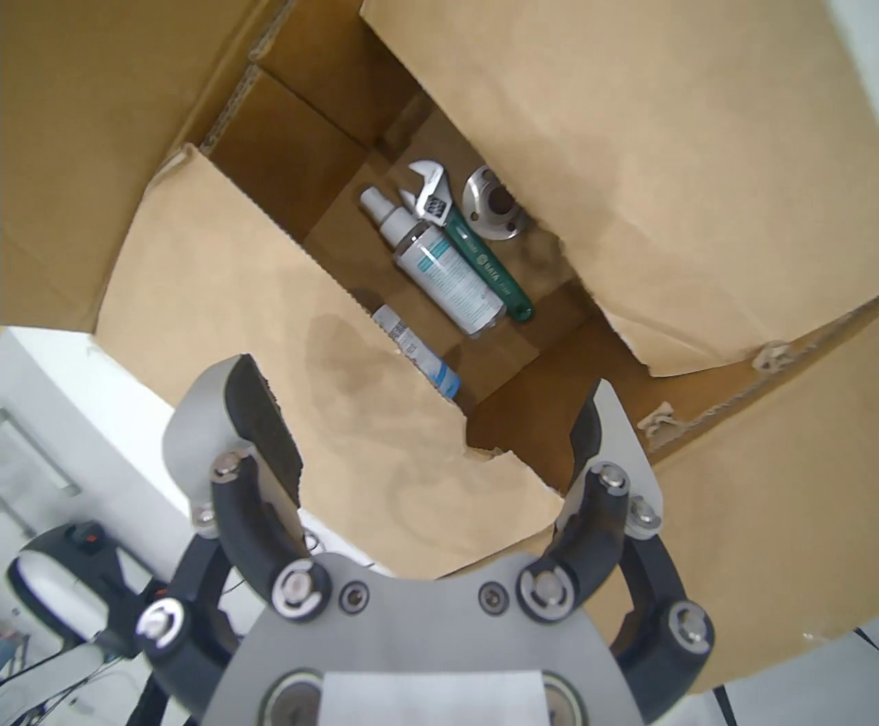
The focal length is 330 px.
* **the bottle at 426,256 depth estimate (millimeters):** 251
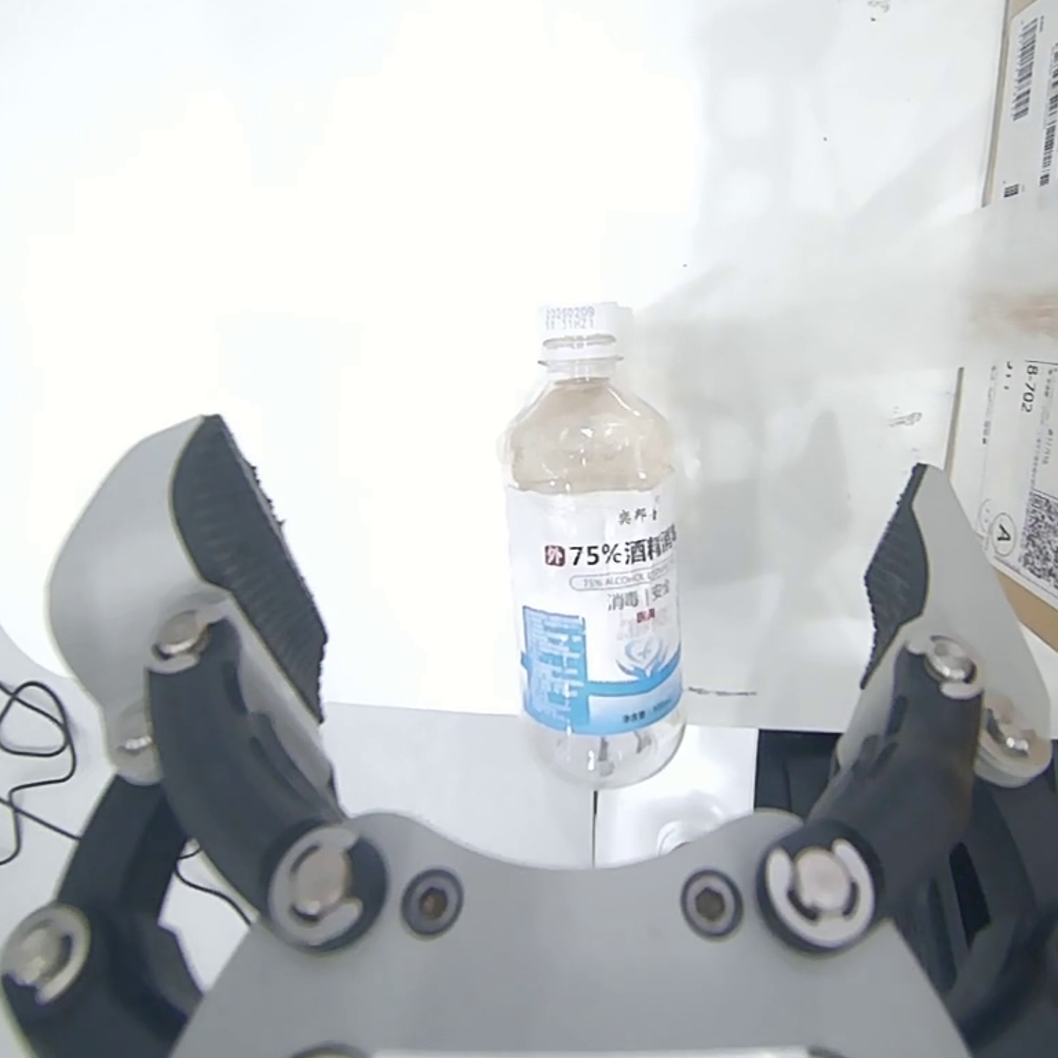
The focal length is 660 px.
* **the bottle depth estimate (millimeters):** 214
